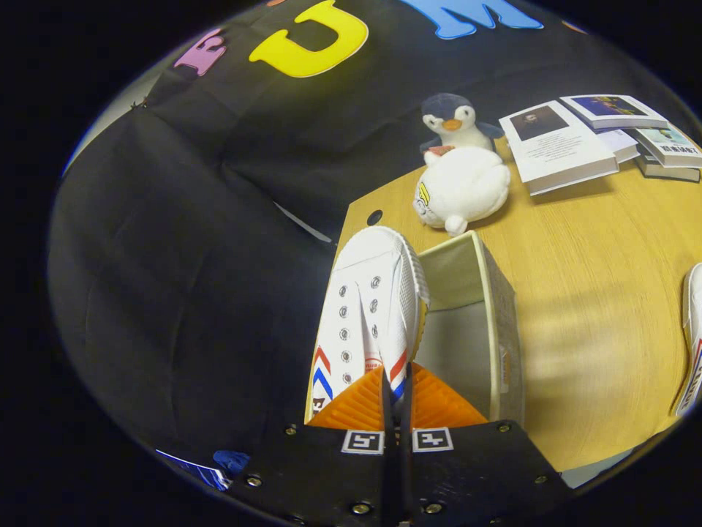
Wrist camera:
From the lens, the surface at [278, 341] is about 32.3 inches away.
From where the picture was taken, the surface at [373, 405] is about 3.7 inches away.
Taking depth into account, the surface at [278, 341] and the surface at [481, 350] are 29.0 inches apart.
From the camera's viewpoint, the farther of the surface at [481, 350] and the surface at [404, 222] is the surface at [404, 222].
